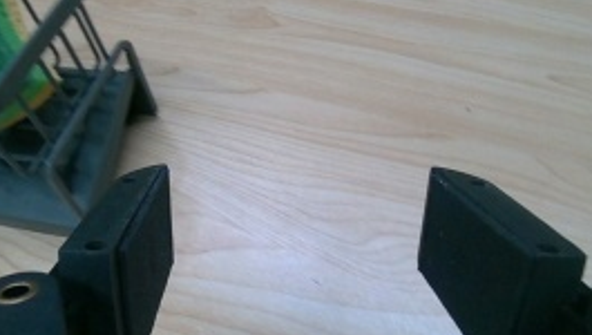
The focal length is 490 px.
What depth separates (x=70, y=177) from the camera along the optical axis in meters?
0.246

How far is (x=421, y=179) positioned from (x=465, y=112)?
0.177 ft

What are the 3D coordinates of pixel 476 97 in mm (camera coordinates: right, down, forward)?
(102, -40, 286)

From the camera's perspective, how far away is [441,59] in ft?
1.012

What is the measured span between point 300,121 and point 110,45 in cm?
16.6

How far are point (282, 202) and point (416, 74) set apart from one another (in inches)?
4.66

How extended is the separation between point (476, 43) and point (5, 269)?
0.304 metres

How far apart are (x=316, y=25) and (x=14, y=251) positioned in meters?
0.236

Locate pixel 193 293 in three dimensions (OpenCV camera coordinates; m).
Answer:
(-0.049, 0.060, 0.227)

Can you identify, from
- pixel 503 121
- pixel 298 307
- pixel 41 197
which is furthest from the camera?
pixel 503 121

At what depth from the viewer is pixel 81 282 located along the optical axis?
6.7 cm

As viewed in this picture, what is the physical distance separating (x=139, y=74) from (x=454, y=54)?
7.49 inches

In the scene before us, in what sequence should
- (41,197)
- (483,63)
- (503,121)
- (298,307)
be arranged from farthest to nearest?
(483,63) > (503,121) > (41,197) > (298,307)

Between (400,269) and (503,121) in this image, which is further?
(503,121)

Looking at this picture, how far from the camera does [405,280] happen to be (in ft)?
0.733

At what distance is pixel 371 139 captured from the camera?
274mm

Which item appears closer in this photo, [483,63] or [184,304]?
[184,304]

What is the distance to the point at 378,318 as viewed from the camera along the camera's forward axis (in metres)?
0.214

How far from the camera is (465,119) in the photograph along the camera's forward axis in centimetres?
27.7

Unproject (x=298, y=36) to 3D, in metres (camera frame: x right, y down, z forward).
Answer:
(0.001, -0.089, 0.335)

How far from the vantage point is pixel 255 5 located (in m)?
0.361

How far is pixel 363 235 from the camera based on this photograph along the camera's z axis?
0.239m
